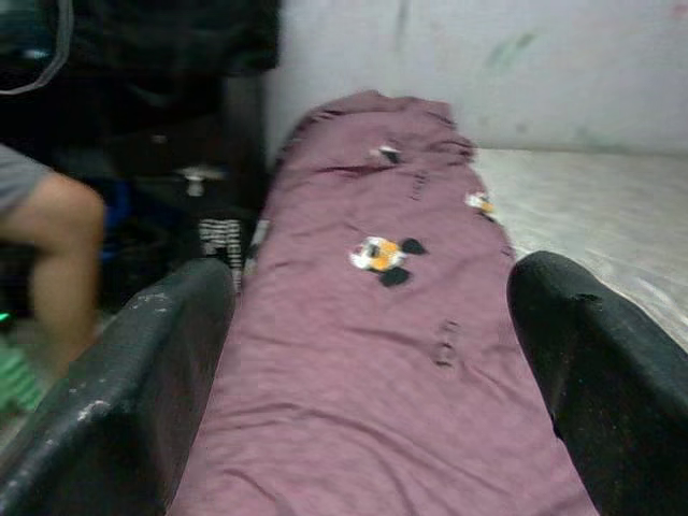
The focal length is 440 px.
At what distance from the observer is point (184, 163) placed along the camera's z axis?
1031mm

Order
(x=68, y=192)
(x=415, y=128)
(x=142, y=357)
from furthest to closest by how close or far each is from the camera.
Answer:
(x=415, y=128) > (x=68, y=192) > (x=142, y=357)

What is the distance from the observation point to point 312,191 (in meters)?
0.938

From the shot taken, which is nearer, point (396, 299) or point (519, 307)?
point (519, 307)

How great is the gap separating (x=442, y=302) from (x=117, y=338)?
612 mm

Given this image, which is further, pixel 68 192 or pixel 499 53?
pixel 499 53

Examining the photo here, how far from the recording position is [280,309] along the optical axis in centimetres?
64.0

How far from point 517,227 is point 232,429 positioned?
2.235 ft

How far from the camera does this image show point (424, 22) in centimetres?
119.0

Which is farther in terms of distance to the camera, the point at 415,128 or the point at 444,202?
the point at 415,128

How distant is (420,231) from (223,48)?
53.9 cm

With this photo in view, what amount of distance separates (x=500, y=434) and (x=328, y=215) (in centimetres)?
52.2

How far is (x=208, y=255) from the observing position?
3.524 feet

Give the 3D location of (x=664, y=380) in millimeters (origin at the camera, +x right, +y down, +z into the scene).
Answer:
(41, 16, 58)

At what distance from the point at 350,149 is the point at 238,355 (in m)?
0.656

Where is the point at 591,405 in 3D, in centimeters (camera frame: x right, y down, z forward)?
(3.9, 2.4, 7.0)

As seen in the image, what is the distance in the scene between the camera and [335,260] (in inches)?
29.39

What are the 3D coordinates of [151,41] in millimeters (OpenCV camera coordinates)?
(-389, -427, 859)

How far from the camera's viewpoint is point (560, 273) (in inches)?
3.41

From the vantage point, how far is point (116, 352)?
0.204 feet

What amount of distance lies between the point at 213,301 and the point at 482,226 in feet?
2.670

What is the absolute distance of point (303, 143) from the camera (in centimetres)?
113.1

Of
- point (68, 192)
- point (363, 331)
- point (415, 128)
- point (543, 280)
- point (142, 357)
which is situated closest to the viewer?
point (142, 357)
